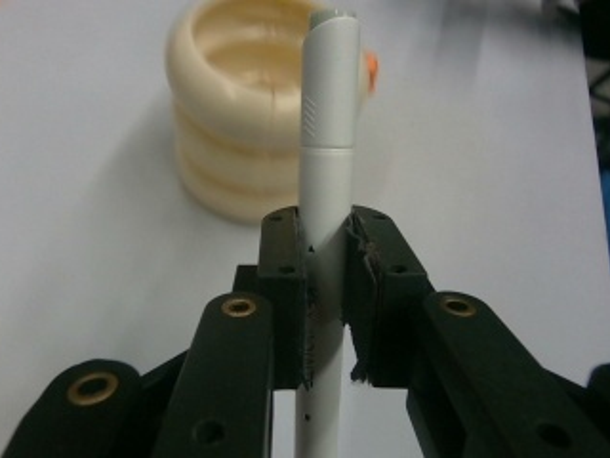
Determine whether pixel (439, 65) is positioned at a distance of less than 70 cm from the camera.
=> yes
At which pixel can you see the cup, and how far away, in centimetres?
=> (262, 105), 18 cm
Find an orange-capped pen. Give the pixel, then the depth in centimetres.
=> I don't see any orange-capped pen in this image.
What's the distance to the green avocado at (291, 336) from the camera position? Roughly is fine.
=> I don't see a green avocado.
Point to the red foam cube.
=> I don't see the red foam cube anywhere in the frame.
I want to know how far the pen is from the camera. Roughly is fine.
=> That's 9 cm.
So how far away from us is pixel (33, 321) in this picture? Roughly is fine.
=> It's roughly 21 cm from the lens.
